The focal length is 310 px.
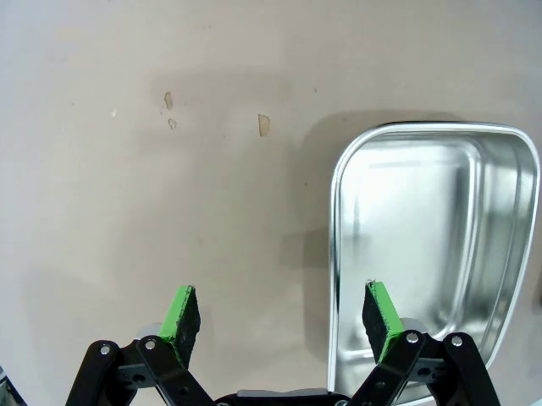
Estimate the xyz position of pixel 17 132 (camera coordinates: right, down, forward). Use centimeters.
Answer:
(-19.1, -5.7, 17.0)

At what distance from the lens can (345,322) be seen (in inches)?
7.99

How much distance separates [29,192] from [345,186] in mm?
227

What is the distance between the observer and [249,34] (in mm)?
154

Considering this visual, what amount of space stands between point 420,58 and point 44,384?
47.7cm

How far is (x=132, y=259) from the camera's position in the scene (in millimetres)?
194

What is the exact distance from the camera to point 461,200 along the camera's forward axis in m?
0.178

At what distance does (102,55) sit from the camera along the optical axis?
0.514 ft

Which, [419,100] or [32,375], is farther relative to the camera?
[32,375]

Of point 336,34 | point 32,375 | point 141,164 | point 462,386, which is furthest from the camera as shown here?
point 32,375

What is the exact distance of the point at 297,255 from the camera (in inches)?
7.48

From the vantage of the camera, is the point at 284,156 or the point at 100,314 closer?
the point at 284,156

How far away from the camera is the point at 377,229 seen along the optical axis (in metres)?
0.184

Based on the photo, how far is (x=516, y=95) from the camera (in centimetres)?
15.6

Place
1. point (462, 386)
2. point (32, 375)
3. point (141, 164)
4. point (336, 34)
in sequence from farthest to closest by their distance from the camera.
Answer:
point (32, 375) > point (141, 164) > point (336, 34) > point (462, 386)

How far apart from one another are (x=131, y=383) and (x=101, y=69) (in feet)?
0.573

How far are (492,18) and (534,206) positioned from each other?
0.131 meters

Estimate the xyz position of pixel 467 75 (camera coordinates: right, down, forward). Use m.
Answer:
(0.125, -0.084, 0.155)

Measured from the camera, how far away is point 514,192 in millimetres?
145

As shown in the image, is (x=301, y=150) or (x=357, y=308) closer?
(x=301, y=150)

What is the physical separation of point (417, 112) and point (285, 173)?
89 mm

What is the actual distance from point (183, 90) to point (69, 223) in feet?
0.413

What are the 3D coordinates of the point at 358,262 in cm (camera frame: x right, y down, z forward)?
(5.6, 3.5, 19.0)
